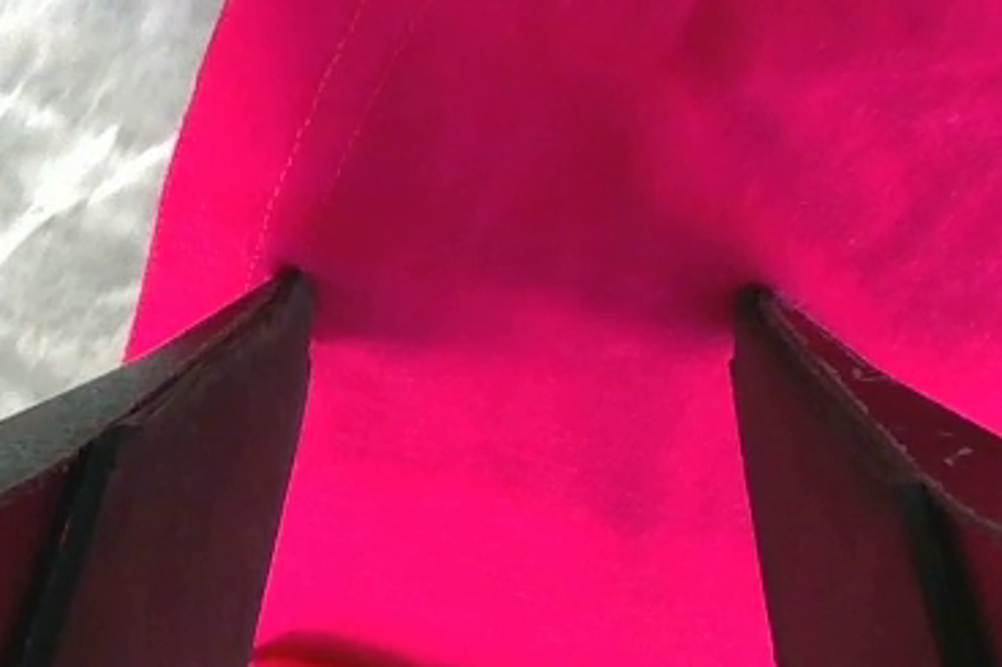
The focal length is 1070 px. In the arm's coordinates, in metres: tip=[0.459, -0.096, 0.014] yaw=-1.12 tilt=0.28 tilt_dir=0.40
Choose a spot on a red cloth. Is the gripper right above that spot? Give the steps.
Red cloth: pixel (586, 53)
Going straight down, the gripper lands at: (520, 300)
Offset right in the picture ≈ 0.008 m
Offset up in the picture ≈ 0.039 m
Picture right, in the arm's axes = (cos(yaw), sin(yaw)) = (cos(-1.12), sin(-1.12)) = (0.436, -0.900)
Picture up, in the arm's axes = (-sin(yaw), cos(yaw)) = (0.900, 0.436)
Move = offset right * picture right + offset up * picture up = 0.008 * (0.436, -0.900) + 0.039 * (0.900, 0.436) = (0.039, 0.010) m
Goal = tip + move = (0.459, -0.096) + (0.039, 0.010) = (0.498, -0.086) m
Length of the move = sqrt(0.039^2 + 0.010^2) = 0.040 m
Lined up (within 0.02 m)? 0.040 >= 0.02, so no
